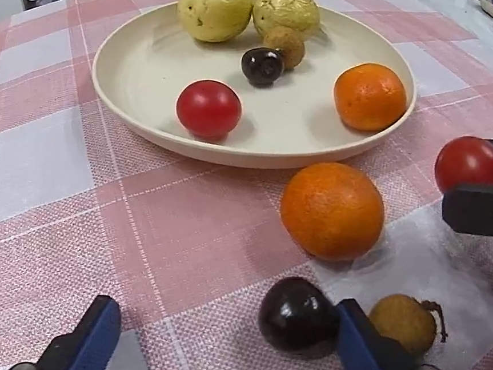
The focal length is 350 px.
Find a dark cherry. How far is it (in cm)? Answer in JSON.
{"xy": [298, 320], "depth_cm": 10.2}
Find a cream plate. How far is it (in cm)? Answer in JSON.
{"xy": [289, 124], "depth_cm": 18.5}
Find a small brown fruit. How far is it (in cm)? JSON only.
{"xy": [283, 39], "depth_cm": 19.8}
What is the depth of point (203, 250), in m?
0.142
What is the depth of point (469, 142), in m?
0.103
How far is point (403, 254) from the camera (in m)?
0.140
